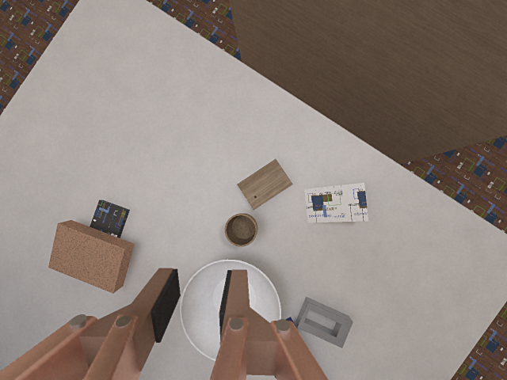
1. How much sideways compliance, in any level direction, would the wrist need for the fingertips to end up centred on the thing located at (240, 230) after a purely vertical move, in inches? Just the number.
0.8
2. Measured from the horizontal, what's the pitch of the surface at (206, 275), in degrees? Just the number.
49
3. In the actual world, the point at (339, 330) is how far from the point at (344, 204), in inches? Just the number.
8.3
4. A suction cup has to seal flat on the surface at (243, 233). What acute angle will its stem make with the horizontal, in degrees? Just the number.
88
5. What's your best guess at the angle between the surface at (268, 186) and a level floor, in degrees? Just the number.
0
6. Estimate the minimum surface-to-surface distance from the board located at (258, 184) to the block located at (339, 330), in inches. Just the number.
7.1
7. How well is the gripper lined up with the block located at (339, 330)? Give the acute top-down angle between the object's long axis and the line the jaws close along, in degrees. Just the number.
22
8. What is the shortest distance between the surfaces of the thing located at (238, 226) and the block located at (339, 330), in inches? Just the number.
5.5
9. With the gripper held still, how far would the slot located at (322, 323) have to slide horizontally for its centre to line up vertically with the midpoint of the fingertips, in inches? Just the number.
8.1
